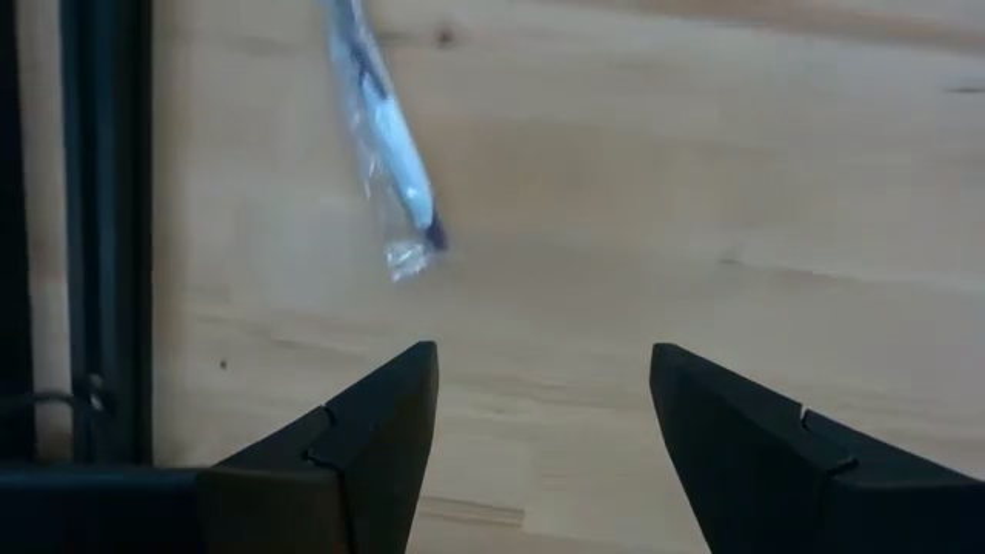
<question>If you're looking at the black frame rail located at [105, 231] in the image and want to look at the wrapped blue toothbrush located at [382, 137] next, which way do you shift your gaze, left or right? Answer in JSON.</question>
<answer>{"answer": "right"}</answer>
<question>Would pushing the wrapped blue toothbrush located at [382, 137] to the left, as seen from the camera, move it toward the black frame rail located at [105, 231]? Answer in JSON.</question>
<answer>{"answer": "yes"}</answer>
